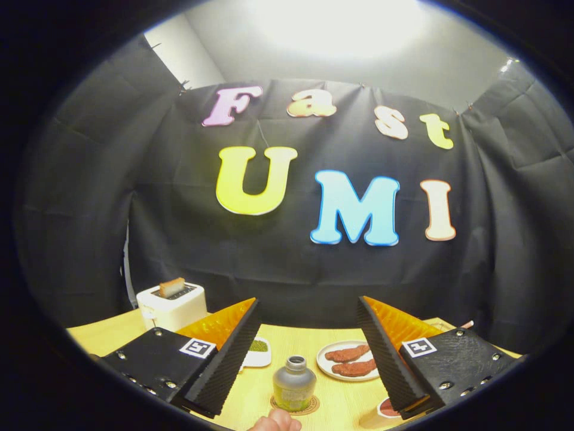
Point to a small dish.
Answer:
(258, 354)

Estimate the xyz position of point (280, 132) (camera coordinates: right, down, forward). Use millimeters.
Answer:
(-34, -373, 710)

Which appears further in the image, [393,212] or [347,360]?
[393,212]

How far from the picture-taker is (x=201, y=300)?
48.1 cm

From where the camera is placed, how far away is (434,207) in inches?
24.72

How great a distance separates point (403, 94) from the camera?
2.408ft

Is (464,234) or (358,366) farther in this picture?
(464,234)

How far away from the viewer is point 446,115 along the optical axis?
2.241 ft

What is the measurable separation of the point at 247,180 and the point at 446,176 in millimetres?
839

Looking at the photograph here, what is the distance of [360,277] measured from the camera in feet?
2.04

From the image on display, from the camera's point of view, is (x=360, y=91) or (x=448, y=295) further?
(x=360, y=91)

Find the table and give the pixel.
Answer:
(336,401)

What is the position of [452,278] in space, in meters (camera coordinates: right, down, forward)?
(0.709, 0.313, 0.584)

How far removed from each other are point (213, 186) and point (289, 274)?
0.46m

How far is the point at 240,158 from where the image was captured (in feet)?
2.30

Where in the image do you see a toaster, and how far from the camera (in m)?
(171,306), 0.335 m

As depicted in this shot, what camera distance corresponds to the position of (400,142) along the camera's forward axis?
675 mm

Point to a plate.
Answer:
[336,372]

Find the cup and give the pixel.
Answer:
(384, 410)

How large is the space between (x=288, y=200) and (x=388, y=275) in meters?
0.48

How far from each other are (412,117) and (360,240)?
0.74 meters

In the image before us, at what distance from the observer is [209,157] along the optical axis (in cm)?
71.5

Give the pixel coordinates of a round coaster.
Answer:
(313, 406)
